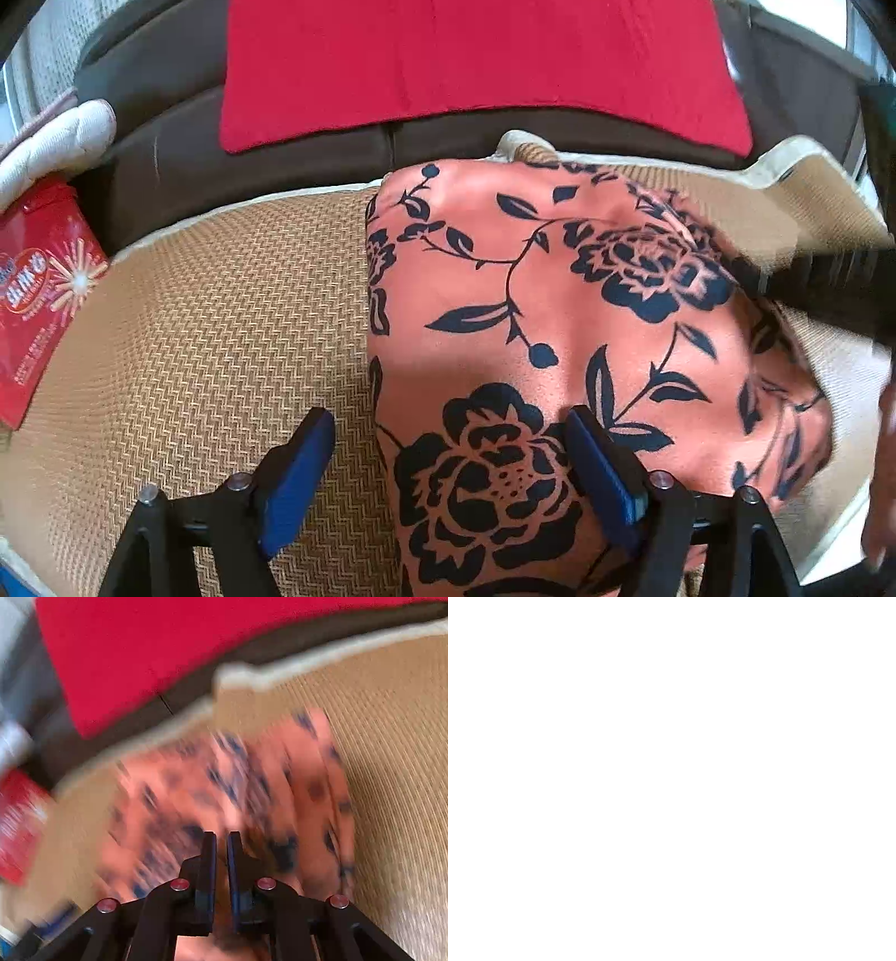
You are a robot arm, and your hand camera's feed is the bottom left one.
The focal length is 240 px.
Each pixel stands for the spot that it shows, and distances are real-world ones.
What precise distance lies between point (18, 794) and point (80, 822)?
0.361 meters

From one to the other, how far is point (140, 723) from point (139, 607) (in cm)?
23.9

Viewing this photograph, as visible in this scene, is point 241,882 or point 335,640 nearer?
point 241,882

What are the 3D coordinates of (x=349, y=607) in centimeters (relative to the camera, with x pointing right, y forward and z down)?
(20.7, 26.4, -27.4)

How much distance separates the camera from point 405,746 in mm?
164

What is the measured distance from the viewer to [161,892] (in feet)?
0.231

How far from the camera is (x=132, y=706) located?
0.434 m

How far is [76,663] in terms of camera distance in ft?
1.315

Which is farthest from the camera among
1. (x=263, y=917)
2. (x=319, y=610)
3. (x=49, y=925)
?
(x=319, y=610)

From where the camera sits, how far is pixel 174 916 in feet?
0.212

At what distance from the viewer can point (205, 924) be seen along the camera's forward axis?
0.207 ft

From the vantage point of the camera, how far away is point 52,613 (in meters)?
0.348

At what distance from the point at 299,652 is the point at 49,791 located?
30.50 inches

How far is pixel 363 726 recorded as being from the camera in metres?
0.200

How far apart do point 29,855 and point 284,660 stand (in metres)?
0.737

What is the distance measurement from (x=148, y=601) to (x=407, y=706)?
436mm

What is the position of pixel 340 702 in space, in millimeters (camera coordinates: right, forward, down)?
(130, 230, -84)

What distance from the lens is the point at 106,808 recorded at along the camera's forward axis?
342 mm

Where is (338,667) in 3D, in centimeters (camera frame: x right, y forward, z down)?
(15.4, 26.0, -14.7)

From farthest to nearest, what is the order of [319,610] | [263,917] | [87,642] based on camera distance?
[87,642], [319,610], [263,917]

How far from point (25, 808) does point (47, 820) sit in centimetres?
14.0

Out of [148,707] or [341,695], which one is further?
[148,707]

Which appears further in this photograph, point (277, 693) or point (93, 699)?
point (93, 699)
